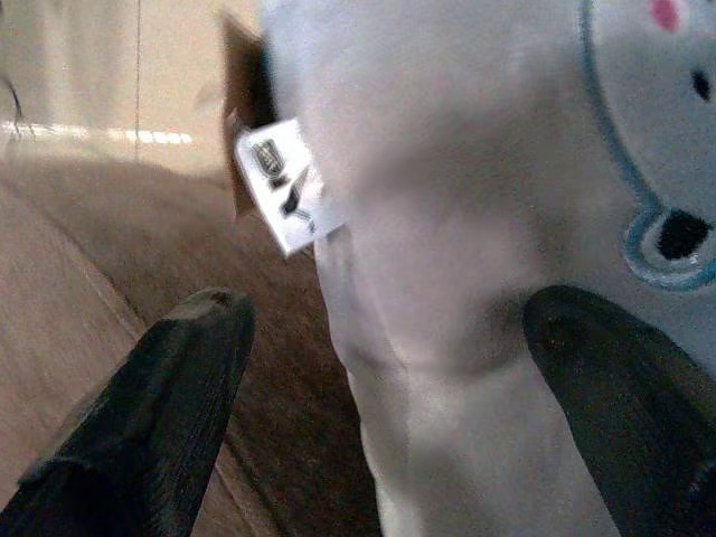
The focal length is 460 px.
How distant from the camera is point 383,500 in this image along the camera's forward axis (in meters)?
0.13

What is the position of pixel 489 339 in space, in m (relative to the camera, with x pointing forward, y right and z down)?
(0.105, 0.029, 0.016)

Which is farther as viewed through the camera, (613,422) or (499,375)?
(499,375)

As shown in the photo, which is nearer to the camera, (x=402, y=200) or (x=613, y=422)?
(x=613, y=422)

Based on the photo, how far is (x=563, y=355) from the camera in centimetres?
8.9

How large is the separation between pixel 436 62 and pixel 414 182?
0.02 meters

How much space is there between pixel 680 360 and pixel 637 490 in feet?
0.07

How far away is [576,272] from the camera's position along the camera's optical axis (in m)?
0.10

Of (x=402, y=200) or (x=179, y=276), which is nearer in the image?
(x=402, y=200)

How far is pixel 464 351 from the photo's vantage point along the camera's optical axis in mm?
107

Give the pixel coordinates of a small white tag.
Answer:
(284, 185)

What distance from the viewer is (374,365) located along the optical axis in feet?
0.40

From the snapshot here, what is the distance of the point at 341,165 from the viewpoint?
0.10 metres

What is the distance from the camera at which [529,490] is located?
0.11 metres

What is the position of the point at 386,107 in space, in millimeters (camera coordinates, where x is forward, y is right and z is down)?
(96, 5, -34)

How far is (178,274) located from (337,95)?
166 mm

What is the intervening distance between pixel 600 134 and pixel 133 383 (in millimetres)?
94

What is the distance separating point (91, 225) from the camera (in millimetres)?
251
